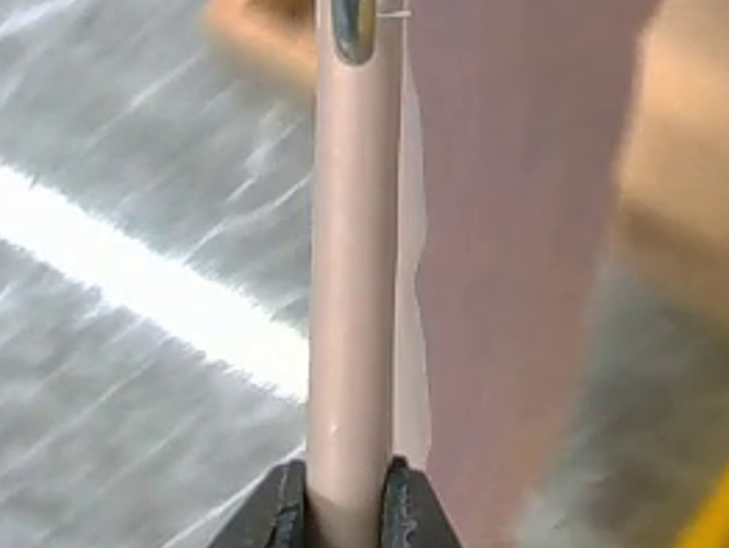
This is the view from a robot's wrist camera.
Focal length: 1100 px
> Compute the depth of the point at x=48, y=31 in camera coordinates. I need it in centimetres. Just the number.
55.8
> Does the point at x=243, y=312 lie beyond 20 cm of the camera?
Yes
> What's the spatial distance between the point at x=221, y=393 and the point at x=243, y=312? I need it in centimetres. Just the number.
3.9
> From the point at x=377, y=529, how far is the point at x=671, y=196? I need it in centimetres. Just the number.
40.9
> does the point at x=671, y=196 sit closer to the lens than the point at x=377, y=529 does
No
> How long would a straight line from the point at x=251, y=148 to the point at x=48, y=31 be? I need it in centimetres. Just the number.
12.2
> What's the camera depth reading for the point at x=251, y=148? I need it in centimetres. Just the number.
53.3
